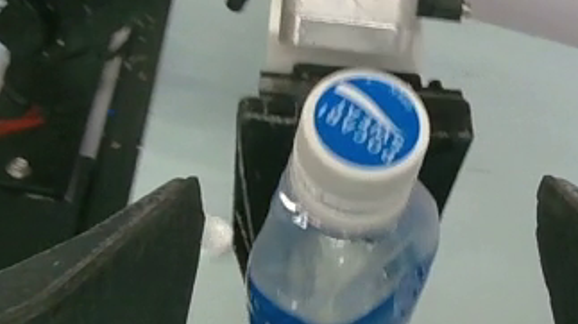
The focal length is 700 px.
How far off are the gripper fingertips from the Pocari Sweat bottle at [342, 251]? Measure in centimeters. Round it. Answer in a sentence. It's 3 centimeters.
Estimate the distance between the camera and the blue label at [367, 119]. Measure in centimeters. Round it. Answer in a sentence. The camera is 15 centimeters from the blue label at [367, 119].
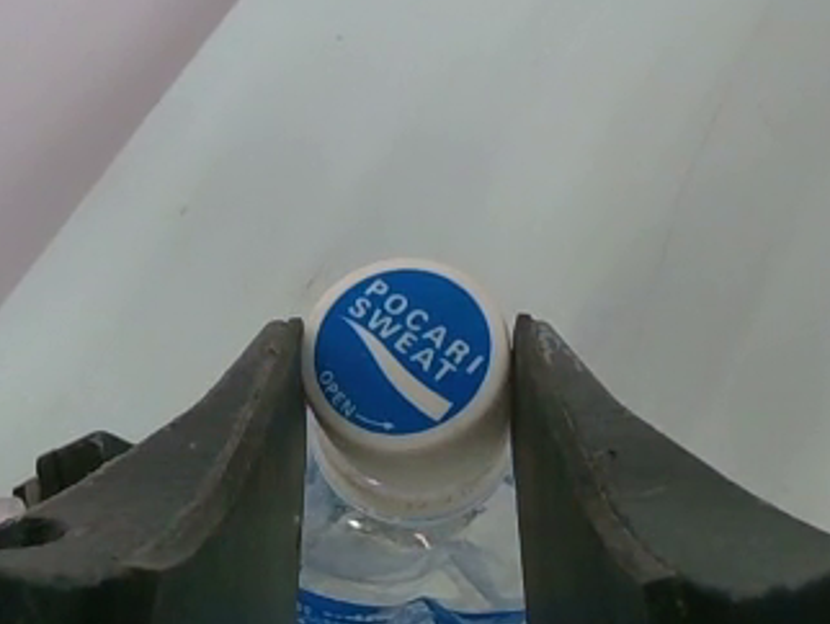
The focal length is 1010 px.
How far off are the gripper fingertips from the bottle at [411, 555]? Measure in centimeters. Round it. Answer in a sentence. It's 5 centimeters.
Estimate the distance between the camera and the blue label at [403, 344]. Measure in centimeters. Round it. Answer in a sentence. The camera is 13 centimeters from the blue label at [403, 344].
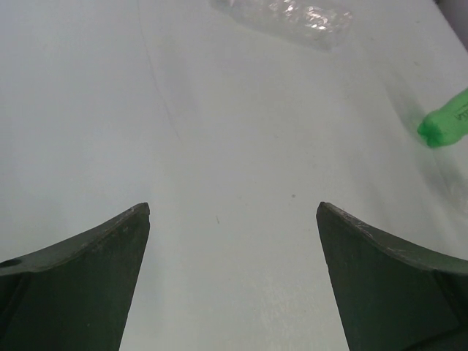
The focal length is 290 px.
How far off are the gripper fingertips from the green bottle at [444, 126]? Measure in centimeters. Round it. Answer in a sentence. It's 43 centimeters.
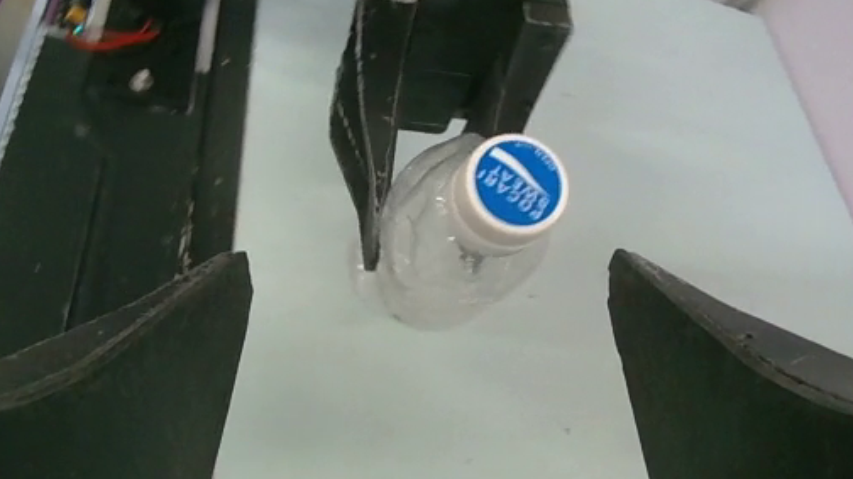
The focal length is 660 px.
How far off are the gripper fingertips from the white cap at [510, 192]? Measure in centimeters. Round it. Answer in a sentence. It's 4 centimeters.
